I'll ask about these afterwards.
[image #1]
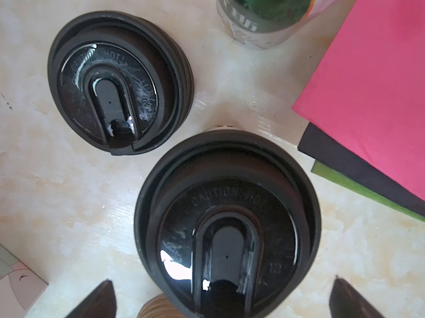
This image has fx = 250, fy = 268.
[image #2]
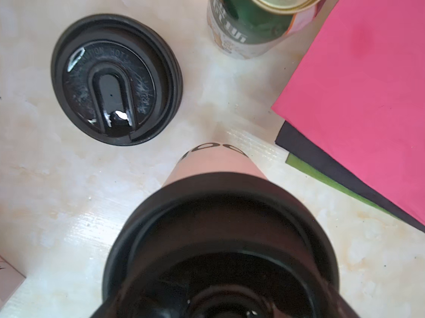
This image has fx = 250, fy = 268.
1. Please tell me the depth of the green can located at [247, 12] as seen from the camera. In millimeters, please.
126
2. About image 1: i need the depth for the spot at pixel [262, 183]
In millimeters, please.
102
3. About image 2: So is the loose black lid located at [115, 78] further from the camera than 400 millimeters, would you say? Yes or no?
no
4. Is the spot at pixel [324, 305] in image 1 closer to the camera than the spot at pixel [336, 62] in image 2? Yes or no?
no
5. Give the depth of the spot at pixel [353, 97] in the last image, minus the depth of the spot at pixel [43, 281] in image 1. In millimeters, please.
-84
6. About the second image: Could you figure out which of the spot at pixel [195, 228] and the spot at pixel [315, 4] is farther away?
spot at pixel [315, 4]
